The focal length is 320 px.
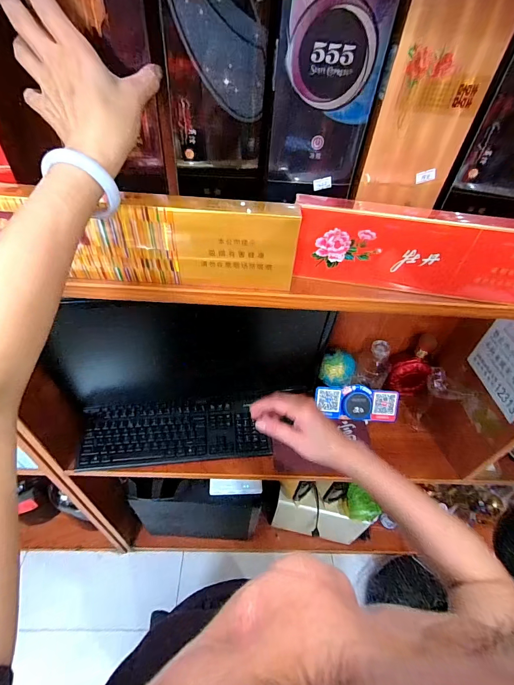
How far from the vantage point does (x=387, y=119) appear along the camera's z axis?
0.340 m

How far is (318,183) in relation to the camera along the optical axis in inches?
15.18

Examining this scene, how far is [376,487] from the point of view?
36.9 centimetres

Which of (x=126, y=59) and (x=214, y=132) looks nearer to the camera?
(x=126, y=59)

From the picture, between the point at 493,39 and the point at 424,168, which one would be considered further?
the point at 424,168

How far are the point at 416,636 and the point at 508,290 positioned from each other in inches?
16.78

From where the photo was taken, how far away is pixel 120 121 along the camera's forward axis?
0.267 metres

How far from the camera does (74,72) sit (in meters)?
0.252

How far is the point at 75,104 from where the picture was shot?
25.9 cm

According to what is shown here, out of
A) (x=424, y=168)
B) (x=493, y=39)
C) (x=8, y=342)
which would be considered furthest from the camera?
(x=424, y=168)

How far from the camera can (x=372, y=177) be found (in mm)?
383

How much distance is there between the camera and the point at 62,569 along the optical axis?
111.5cm

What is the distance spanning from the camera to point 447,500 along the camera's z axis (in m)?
1.198

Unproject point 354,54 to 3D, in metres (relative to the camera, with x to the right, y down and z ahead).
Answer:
(0.092, -0.272, 0.302)

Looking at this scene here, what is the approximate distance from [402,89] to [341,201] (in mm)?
117

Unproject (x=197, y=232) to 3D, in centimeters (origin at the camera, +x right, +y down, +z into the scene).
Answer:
(-6.4, -11.8, 34.3)

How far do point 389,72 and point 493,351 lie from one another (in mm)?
578

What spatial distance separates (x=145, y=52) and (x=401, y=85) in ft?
0.814

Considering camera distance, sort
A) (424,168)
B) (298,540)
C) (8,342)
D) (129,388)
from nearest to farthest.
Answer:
(8,342)
(424,168)
(129,388)
(298,540)

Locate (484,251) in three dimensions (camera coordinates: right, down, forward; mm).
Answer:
(252, -101, 354)

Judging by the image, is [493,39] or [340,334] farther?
[340,334]

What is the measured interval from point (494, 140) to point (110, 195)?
398mm

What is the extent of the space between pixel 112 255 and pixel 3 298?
16.8 centimetres
